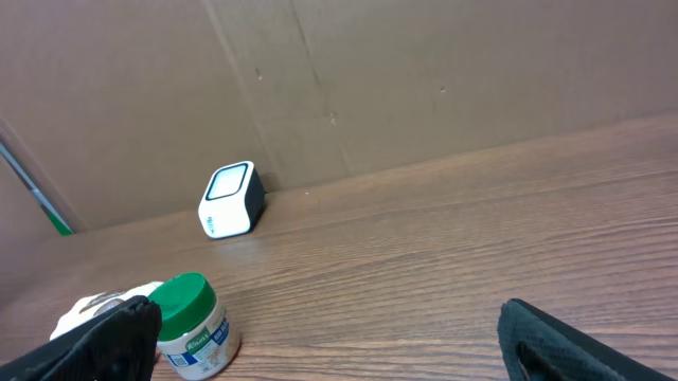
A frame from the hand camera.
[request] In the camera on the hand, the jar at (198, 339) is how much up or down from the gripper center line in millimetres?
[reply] Down: 179 millimetres
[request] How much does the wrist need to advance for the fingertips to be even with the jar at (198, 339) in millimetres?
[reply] 151 millimetres
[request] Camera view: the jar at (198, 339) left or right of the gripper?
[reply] Left
